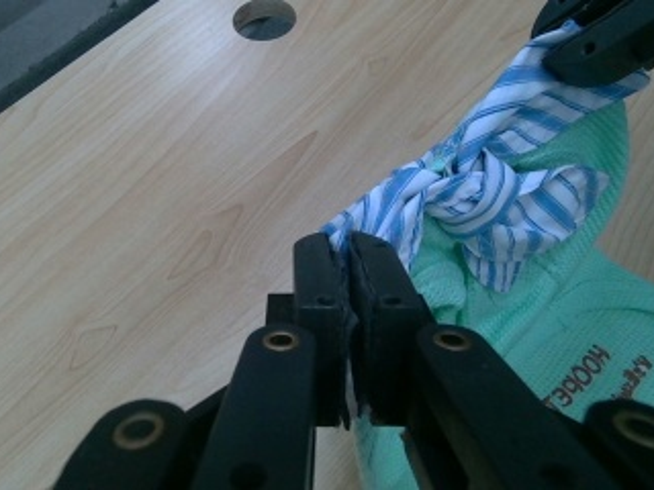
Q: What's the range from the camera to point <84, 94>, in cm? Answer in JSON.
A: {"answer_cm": 30.2}
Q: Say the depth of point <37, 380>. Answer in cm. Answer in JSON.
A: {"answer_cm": 21.8}
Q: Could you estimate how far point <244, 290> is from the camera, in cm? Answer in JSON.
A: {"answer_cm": 24.3}
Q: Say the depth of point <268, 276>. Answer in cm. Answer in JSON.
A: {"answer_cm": 24.7}
